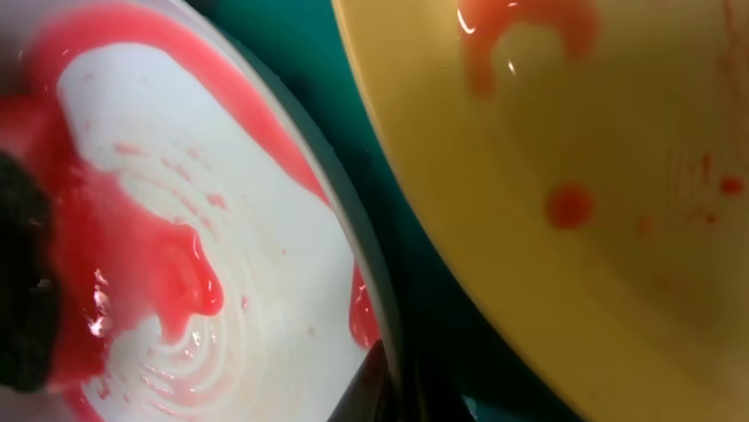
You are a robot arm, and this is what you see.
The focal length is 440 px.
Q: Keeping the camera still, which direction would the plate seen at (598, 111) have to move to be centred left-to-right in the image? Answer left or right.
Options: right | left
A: left
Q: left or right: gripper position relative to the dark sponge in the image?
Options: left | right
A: right
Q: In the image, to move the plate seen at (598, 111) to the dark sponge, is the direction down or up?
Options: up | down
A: down
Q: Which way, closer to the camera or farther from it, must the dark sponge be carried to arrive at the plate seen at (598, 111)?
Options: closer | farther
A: closer
